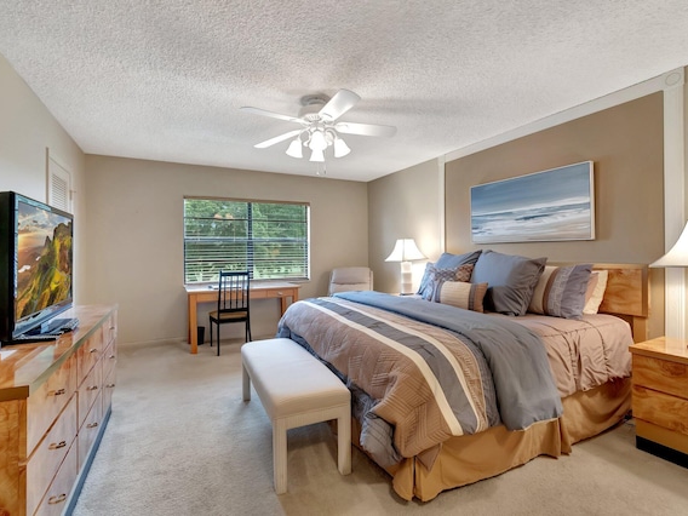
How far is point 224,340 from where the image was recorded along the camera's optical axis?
472 centimetres

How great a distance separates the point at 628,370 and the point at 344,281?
11.5 ft

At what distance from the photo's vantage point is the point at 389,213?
536cm

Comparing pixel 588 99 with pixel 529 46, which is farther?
pixel 588 99

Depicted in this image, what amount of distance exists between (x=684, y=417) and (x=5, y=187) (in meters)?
4.11

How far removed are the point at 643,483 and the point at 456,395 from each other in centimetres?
116

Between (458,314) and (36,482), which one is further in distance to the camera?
(458,314)

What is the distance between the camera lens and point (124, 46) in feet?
6.65

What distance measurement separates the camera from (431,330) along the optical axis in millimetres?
2049

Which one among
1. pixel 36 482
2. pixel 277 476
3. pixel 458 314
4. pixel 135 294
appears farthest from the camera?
pixel 135 294

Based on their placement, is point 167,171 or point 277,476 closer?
point 277,476

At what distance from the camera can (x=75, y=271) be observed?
3633 millimetres

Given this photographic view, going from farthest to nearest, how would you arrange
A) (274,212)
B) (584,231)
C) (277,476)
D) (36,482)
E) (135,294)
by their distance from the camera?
1. (274,212)
2. (135,294)
3. (584,231)
4. (277,476)
5. (36,482)

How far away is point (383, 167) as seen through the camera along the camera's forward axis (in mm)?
4924

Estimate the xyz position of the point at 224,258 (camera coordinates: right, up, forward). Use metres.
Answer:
(-1.72, -0.01, 5.02)

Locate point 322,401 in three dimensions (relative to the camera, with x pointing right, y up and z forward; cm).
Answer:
(-11, -76, 182)

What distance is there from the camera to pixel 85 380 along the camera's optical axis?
182 centimetres

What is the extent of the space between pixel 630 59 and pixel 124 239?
519 cm

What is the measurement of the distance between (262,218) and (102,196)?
198 cm

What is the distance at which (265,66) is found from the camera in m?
2.22

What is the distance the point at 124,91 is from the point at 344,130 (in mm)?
1651

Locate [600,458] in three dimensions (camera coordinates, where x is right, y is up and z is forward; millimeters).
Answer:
(1485, -1161, 1991)

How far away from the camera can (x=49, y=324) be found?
1.87 metres
